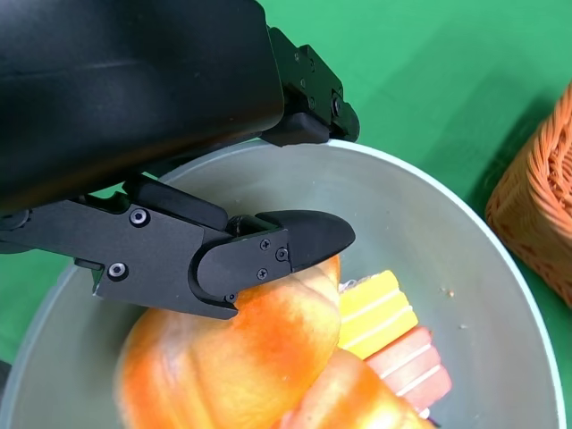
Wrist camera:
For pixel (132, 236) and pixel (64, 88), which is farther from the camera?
pixel (132, 236)
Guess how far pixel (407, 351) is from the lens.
0.198 m
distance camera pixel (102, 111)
0.066 m
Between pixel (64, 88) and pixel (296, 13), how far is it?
0.255 m
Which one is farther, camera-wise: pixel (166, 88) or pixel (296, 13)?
pixel (296, 13)
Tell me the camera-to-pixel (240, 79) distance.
0.089 m
